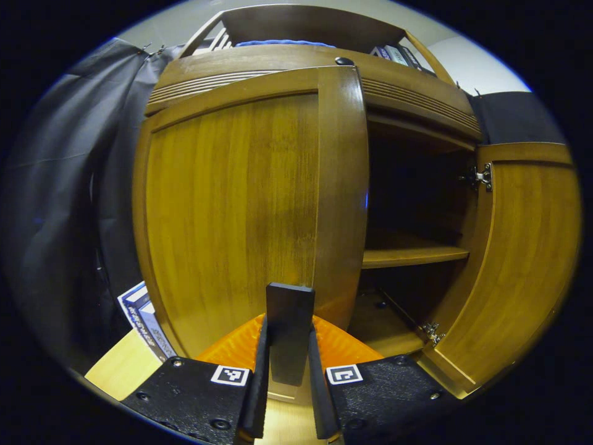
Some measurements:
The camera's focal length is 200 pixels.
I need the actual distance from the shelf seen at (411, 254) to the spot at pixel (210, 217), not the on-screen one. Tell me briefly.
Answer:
Estimated: 27.9 cm.
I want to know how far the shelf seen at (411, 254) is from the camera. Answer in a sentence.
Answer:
The shelf seen at (411, 254) sits about 26.3 cm away.
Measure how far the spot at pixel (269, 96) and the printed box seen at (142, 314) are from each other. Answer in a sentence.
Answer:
I get 40.3 cm.
